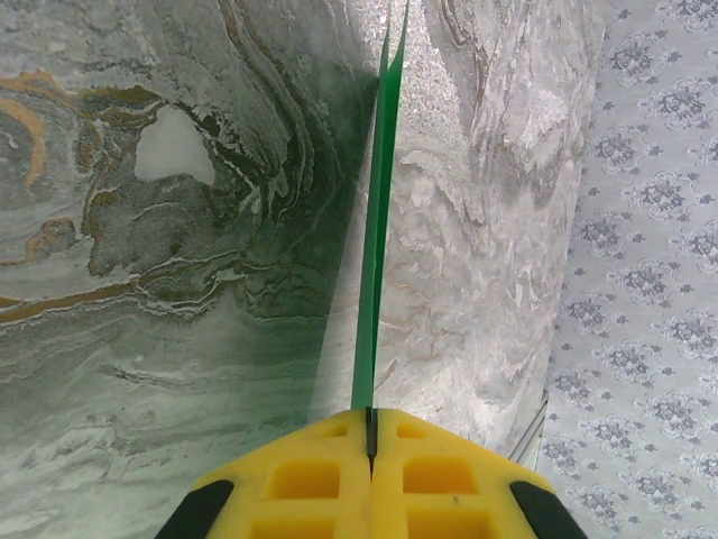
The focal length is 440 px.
Question: Find the depth of point x=360, y=183. Answer in centimetres.
Answer: 17.3 centimetres

Question: Point x=496, y=63 or point x=494, y=469, farther from camera?
Answer: point x=496, y=63

Question: Distance of point x=512, y=448 from the lens in centimetres?
Answer: 51.8 centimetres

Question: So how far is point x=118, y=326 from point x=333, y=494 in centimetres?
Answer: 6.5 centimetres

Question: Point x=333, y=494 nearer to the lens than point x=118, y=326?
Answer: yes

Question: Find the depth of point x=90, y=164. Answer in centimetres.
Answer: 9.1 centimetres

